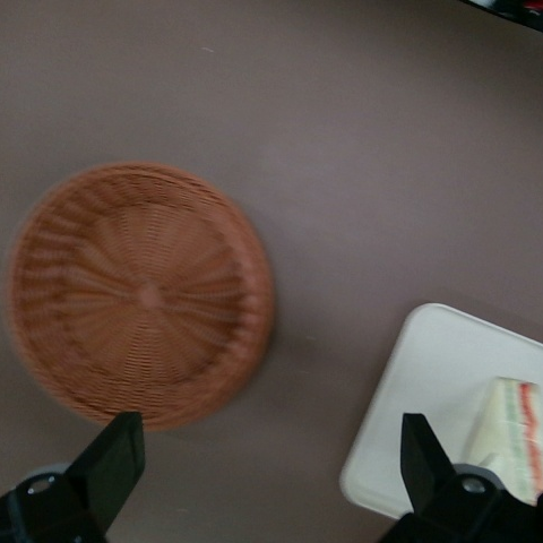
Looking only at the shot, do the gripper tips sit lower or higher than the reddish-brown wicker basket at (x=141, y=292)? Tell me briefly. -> The gripper tips are lower in the shot.
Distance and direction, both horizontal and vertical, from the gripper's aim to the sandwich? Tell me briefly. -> I'd say 237 mm to the right and 176 mm down.
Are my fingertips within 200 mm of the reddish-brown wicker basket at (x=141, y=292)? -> Nope.
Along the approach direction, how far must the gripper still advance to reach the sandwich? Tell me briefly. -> 288 mm ahead.
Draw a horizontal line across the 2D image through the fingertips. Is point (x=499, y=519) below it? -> Yep.
